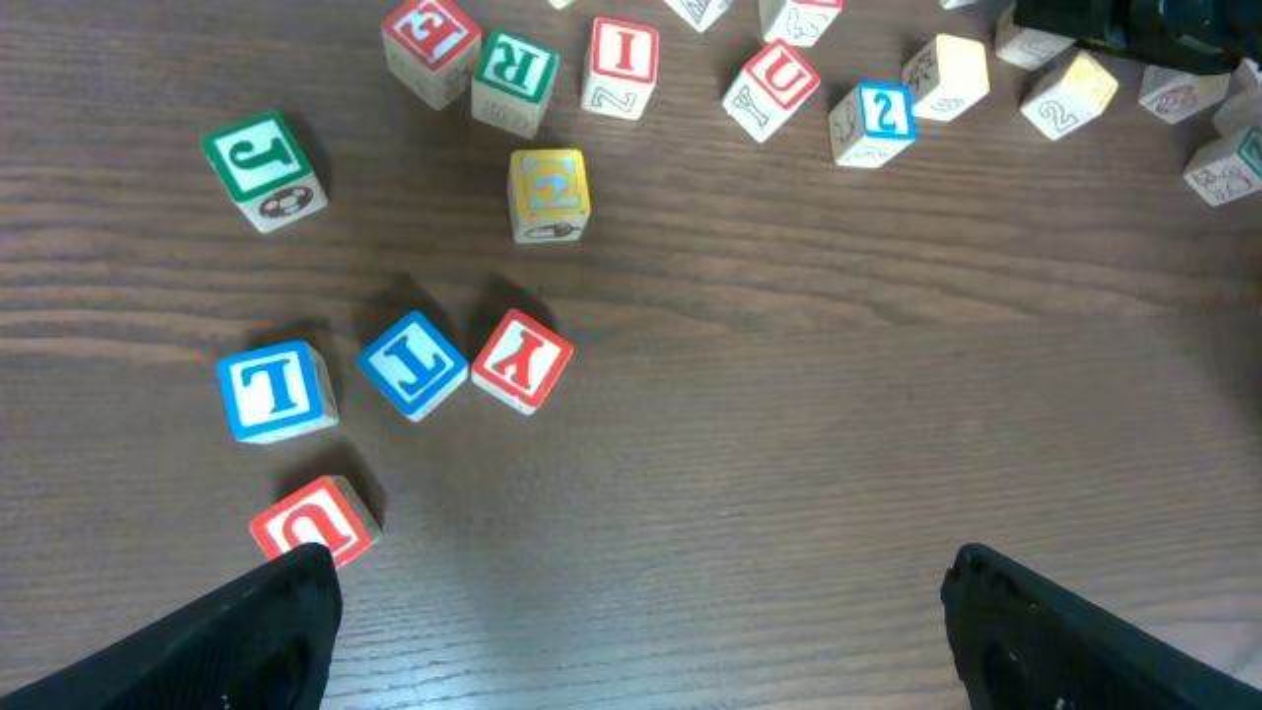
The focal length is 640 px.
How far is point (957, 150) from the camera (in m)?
0.361
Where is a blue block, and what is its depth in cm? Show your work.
Location: (415, 365)
Edge pixels: (384, 336), (446, 397)
Size in the image = sqrt((446 - 384)^2 + (397 - 336)^2) = 87 px
True size ≈ 3.2 cm
Distance from the camera = focal length * true size / size in the image = 640 * 3.2 / 87 = 23.5 cm
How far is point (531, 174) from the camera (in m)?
0.265
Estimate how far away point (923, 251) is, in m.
0.343
